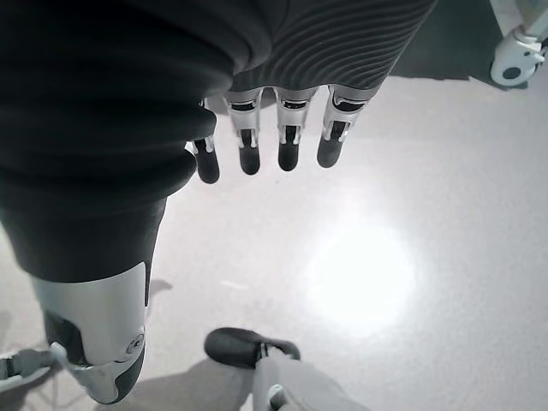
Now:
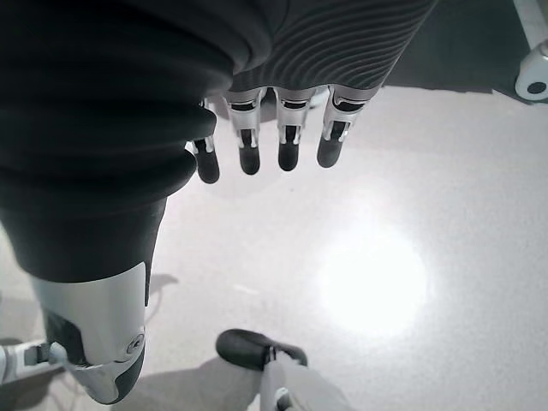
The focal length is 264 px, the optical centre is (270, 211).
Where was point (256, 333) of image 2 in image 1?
[246, 330]
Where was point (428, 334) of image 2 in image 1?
[419, 320]
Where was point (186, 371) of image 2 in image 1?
[174, 374]
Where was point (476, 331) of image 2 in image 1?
[465, 314]
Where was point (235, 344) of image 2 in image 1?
[225, 343]
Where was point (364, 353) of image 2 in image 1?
[357, 343]
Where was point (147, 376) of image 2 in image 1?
hidden
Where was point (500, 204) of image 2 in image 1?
[482, 188]
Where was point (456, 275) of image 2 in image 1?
[444, 260]
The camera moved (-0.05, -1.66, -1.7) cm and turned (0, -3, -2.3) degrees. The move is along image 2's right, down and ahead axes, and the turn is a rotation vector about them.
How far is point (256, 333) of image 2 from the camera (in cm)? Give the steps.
Match in image 1: (246, 330)
Lens distortion: small
Without the rotation = (246, 330) rotated by (0, 3, 2.3) degrees = (255, 329)
Shift in y = 329 − 333 = -4 px, too small to triangulate
Depth ≈ 57.2 cm
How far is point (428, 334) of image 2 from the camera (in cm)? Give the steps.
Match in image 1: (419, 320)
Lens distortion: small
Without the rotation = (419, 320) rotated by (0, 3, 2.3) degrees = (433, 330)
Shift in x = 433 − 428 = 5 px, too small to triangulate
Depth ≈ 56.3 cm
